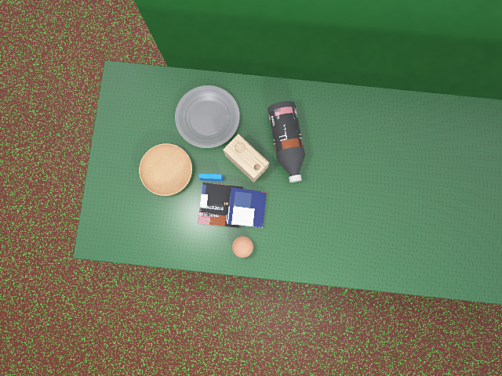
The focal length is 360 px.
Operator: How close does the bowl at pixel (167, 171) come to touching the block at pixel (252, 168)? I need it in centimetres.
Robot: 8.6
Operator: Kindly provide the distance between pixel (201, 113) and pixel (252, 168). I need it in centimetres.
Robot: 21.9
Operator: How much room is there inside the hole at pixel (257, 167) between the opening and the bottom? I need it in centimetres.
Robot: 1.3
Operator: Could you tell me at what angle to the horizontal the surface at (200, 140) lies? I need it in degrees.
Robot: 22
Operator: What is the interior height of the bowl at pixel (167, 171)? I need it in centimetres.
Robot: 3.1
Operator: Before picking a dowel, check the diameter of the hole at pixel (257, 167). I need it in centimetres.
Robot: 1.6
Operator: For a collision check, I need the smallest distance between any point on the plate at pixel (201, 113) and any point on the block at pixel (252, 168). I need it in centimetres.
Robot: 1.8
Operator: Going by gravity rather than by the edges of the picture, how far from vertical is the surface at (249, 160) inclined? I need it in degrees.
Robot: 90
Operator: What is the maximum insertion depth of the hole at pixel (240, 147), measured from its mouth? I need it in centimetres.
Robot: 0.7
